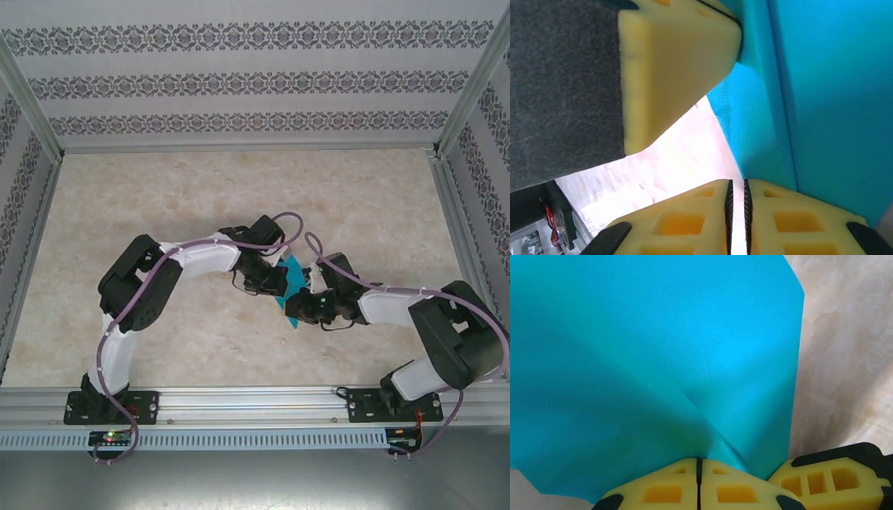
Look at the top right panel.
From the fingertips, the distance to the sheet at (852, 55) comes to 5.9 centimetres.
